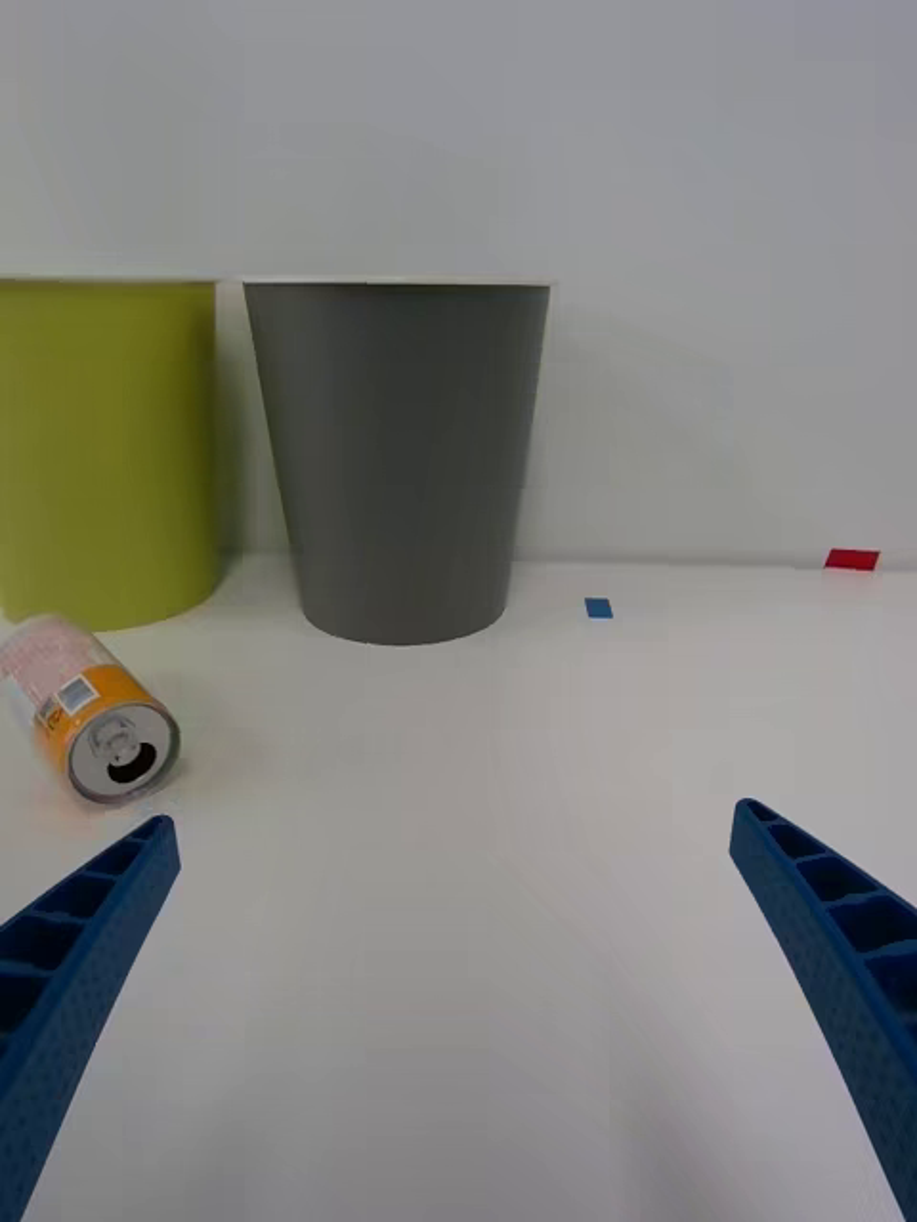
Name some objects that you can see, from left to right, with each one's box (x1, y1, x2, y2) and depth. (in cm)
orange soda can: [0, 615, 180, 804]; 33.1 cm
green trash bin: [0, 281, 218, 630]; 48.8 cm
gray trash bin: [245, 283, 550, 645]; 43.6 cm
blue tape piece: [585, 598, 613, 619]; 57.7 cm
red tape piece: [823, 548, 881, 571]; 66.8 cm

